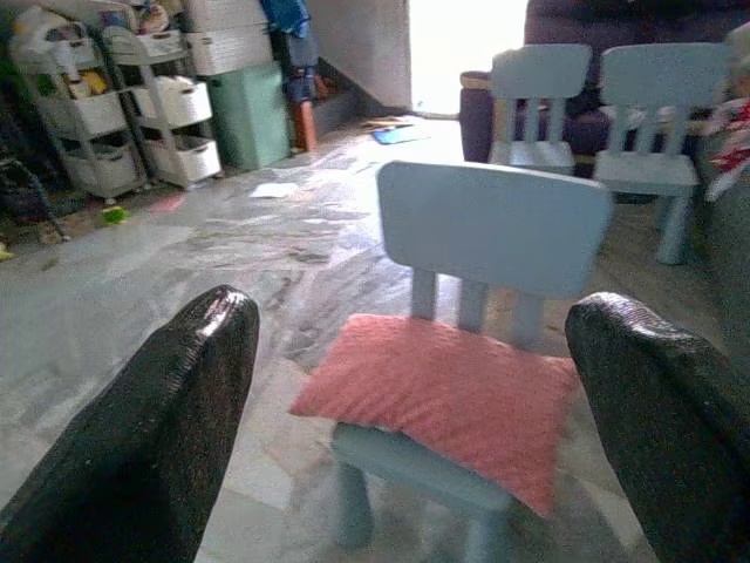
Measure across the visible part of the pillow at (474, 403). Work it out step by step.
True span: about 38.2 cm
Opposite edges: (332, 347), (558, 437)
Apparent span = sqrt((558 - 332)^2 + (437 - 347)^2) = 243 px
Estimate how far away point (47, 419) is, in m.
1.19
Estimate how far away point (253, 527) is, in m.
0.92
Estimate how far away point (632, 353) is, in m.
0.08
